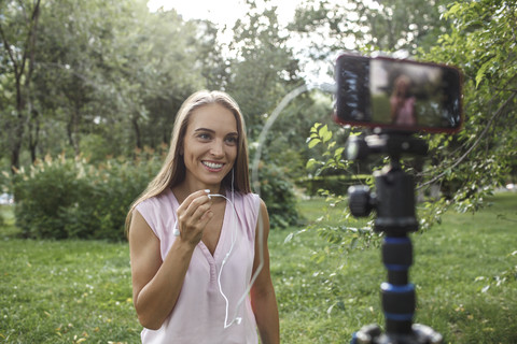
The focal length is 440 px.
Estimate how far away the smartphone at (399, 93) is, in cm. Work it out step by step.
Edges: (335, 90), (462, 102)
True span across the line of sight ≈ 25.0 cm
Span in the image = sqrt((462 - 335)^2 + (102 - 90)^2) = 128 px
Distance from the camera = focal length * true span / span in the image = 440 * 25.0 / 128 = 85.9 cm
